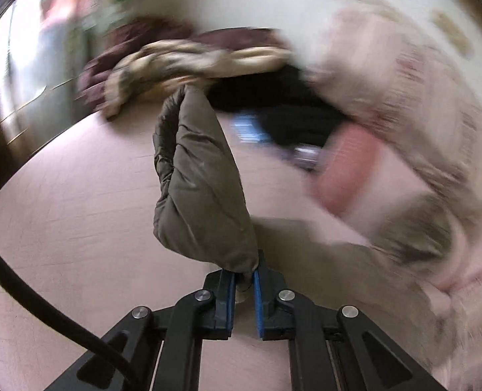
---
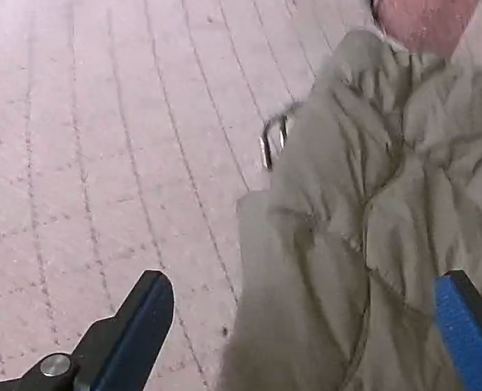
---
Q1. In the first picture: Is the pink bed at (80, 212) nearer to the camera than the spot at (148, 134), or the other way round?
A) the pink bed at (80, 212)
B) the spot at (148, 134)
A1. A)

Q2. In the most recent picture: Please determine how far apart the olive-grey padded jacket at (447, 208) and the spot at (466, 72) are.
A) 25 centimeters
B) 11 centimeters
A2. B)

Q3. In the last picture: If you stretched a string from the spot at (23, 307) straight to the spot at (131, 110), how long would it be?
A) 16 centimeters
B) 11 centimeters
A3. A)

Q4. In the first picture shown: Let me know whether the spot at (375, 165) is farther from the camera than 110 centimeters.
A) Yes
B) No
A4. B)

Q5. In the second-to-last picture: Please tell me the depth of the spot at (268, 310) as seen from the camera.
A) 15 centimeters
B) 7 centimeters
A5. B)

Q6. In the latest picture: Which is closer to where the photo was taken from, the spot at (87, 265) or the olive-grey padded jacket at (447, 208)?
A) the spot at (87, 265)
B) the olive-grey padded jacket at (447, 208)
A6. B)

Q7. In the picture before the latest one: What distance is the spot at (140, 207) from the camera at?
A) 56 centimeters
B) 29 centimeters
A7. B)

